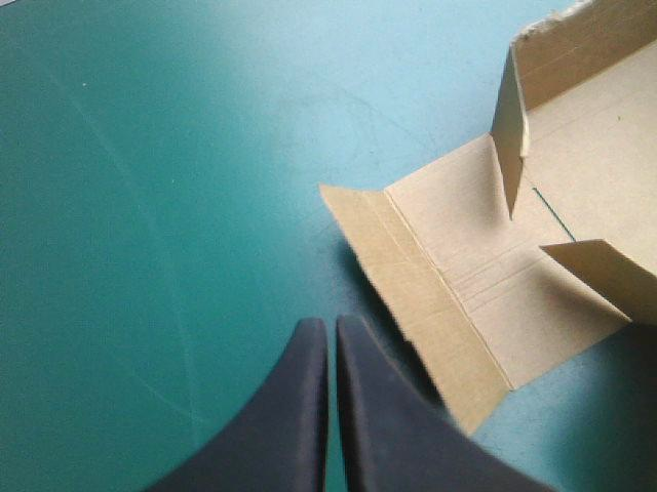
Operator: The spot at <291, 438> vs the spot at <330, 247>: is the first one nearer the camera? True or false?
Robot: True
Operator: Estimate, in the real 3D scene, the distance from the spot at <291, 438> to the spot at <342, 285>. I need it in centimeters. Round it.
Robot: 31 cm
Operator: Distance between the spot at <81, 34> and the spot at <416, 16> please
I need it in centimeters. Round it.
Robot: 29 cm
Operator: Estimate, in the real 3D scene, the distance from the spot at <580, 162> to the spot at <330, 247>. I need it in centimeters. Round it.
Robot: 20 cm
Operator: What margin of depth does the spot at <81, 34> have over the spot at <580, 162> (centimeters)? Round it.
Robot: 7 cm
